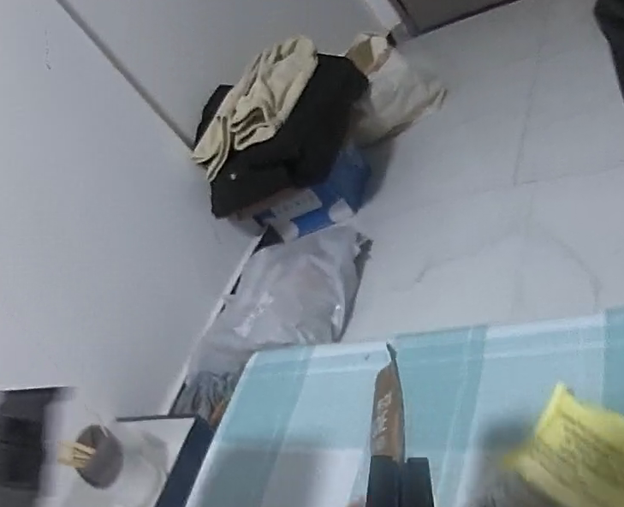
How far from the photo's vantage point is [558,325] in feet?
0.899

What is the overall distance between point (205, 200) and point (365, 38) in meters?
0.750

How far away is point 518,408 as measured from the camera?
0.839 ft

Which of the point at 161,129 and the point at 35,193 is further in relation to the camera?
the point at 161,129

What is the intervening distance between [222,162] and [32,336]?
1.984 feet

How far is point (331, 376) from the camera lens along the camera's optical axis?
1.209ft

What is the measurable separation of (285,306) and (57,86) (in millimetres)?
774

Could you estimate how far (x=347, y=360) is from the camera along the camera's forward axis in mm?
368

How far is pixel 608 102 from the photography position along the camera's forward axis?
1112 mm

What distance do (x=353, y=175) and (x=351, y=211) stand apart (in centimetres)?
10.8

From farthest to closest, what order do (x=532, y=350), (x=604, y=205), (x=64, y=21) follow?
(x=64, y=21) → (x=604, y=205) → (x=532, y=350)

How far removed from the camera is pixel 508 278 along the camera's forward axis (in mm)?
912

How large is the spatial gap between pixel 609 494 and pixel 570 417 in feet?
0.141

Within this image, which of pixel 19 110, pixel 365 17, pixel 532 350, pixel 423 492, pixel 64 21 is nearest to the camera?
pixel 423 492

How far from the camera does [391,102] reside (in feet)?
4.949

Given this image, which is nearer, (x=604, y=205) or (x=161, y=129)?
(x=604, y=205)

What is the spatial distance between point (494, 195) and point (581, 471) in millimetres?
992

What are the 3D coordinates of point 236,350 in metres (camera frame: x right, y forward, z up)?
(-0.159, 1.082, -0.198)

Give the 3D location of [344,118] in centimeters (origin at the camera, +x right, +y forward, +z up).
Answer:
(7.2, 126.5, 33.0)

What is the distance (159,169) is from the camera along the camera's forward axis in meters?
1.319

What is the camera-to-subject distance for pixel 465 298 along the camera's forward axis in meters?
0.946

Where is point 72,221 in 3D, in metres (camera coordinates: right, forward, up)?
(-0.547, 1.118, 0.088)

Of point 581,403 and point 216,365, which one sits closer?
point 581,403
